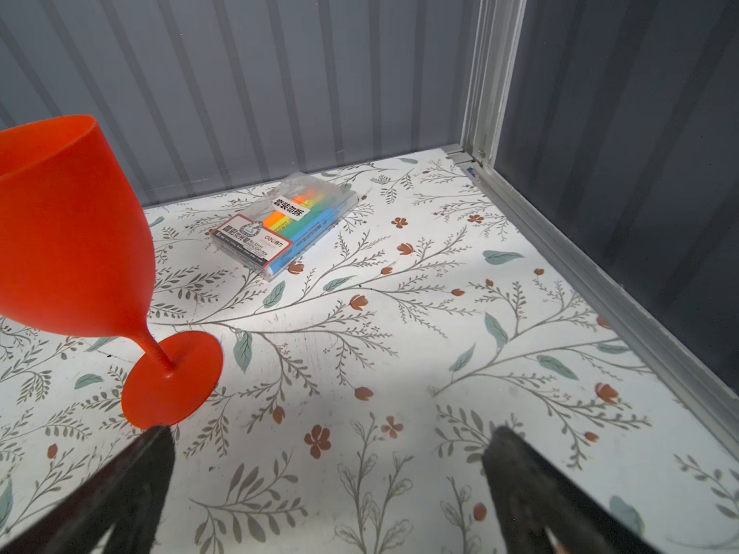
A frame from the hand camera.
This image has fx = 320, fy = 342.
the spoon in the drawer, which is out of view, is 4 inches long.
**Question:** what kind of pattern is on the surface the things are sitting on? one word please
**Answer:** floral

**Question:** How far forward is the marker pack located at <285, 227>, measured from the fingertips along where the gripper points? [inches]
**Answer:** The remaining forward travel before the fingers are even with the marker pack located at <285, 227> is 9.8 inches.

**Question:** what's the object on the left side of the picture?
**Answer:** it's a red-orange goblet with a stem and a round base.

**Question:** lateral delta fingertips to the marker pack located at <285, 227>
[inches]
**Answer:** The lateral offset of the marker pack located at <285, 227> from the gripper fingertips is 1.7 inches left.

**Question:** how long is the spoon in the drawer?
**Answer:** 4 inches long

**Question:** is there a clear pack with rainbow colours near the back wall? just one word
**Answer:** yes

